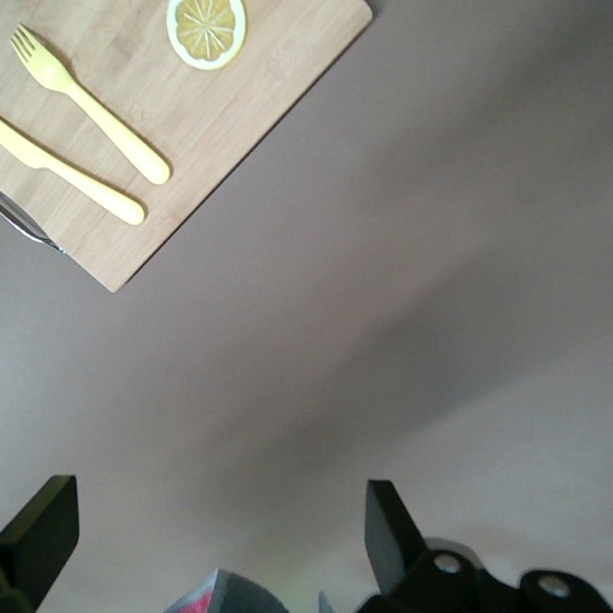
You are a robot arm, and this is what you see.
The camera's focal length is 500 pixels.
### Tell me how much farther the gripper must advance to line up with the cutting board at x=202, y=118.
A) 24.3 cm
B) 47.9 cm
A)

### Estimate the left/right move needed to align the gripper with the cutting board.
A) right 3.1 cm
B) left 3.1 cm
B)

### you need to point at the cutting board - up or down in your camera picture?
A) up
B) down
A)

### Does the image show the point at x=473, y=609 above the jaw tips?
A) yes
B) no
B)

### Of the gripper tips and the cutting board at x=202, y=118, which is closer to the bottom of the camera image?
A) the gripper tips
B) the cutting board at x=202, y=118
A)

